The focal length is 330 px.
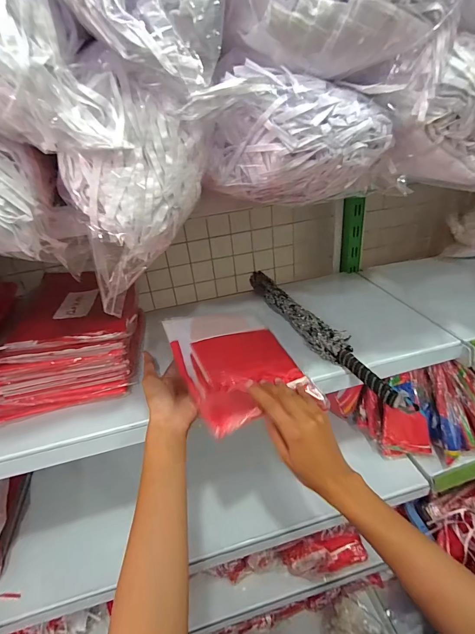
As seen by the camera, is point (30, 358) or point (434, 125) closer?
point (434, 125)

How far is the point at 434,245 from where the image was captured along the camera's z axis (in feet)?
2.883

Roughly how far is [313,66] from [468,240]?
2.686 ft

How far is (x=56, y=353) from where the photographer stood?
0.491 m

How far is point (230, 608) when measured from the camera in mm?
862

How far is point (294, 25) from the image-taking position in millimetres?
189

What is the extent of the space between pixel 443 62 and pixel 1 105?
0.271m

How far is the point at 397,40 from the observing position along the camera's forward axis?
20.9 centimetres

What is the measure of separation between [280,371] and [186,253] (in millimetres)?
378

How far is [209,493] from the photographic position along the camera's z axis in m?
0.712

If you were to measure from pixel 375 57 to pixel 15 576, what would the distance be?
0.948m

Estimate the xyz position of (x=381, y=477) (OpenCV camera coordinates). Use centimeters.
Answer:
(32.0, 35.6, 73.4)

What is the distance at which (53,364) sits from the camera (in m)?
0.487

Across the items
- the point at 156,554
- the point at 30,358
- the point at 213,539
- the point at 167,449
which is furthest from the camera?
the point at 213,539

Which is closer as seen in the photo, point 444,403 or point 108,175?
point 108,175

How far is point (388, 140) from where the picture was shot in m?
0.253

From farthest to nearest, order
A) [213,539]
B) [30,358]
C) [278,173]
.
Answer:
1. [213,539]
2. [30,358]
3. [278,173]

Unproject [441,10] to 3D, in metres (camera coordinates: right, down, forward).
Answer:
(0.122, -0.184, 0.198)

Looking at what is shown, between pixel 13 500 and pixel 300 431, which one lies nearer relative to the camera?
pixel 300 431

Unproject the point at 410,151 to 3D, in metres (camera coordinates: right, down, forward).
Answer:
(0.141, -0.135, 0.269)

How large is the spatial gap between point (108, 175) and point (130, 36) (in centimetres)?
7.5

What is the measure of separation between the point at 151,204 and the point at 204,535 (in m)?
0.666

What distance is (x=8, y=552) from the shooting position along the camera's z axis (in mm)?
659
